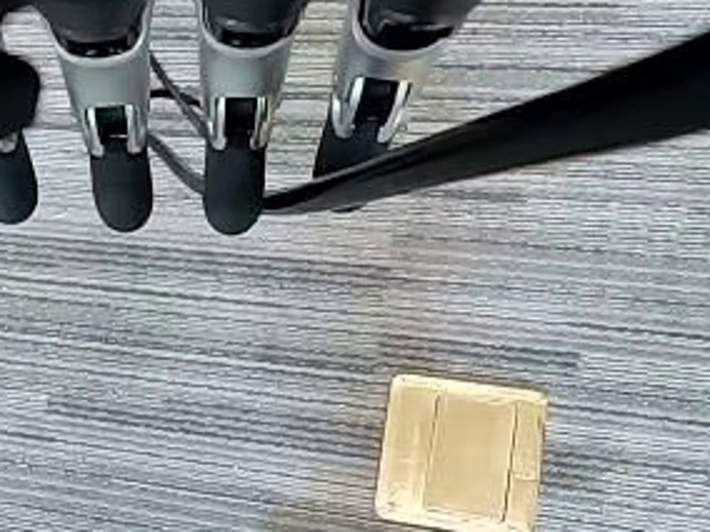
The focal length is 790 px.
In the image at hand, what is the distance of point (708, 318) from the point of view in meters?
0.621

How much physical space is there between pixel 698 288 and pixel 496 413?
163mm

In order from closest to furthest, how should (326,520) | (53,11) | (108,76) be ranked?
(53,11), (108,76), (326,520)

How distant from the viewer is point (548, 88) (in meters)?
0.658

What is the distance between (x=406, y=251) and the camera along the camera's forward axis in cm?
62.1

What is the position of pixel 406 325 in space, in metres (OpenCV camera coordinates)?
(0.036, 0.044, 0.605)

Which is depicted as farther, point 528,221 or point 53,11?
point 528,221

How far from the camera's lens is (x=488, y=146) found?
8.1 cm

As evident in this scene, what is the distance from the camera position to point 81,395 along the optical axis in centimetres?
58.1

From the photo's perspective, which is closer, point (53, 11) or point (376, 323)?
point (53, 11)

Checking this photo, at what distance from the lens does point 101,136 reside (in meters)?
0.171

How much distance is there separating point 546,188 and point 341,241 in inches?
5.87

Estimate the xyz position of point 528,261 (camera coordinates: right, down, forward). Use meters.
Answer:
(0.120, -0.001, 0.623)

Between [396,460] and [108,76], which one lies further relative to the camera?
[396,460]

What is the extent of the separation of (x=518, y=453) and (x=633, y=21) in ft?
1.073

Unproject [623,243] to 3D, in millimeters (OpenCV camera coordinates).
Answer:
(183, -12, 630)

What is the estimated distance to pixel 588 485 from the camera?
58.5 centimetres

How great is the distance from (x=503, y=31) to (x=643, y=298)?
223 millimetres

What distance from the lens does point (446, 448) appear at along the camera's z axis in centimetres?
57.6

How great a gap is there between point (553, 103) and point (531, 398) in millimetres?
540

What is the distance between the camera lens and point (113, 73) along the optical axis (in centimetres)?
14.9

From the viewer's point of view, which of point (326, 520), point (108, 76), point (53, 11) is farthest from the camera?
point (326, 520)

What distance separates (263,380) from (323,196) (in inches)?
17.56
